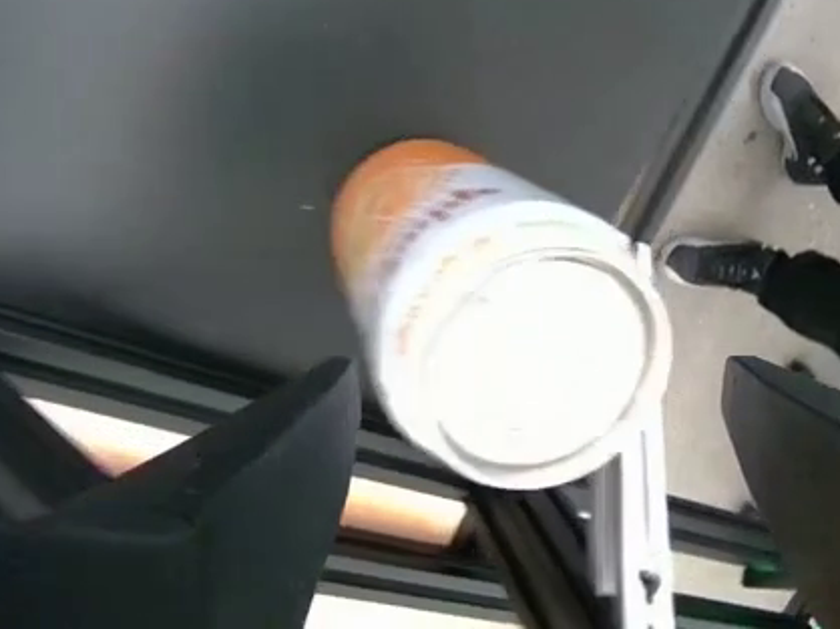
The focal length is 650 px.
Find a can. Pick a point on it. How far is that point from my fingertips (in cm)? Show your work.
Where the fingertips would meet: pixel (540, 389), depth ≈ 11.0 cm
Can: pixel (507, 308), depth ≈ 12.9 cm
Forward = object depth − fingertip depth = 12.9 − 11.0 = 1.9 cm
Right of the fingertips ≈ -0.5 cm
Down from the fingertips ≈ -1.2 cm
Distance = √(forward² + right² + down²) = √(1.9² + (-0.5)² + (-1.2)²) = 2.3 cm
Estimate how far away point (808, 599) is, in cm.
8.4
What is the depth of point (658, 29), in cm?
24.3
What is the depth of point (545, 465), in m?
0.139
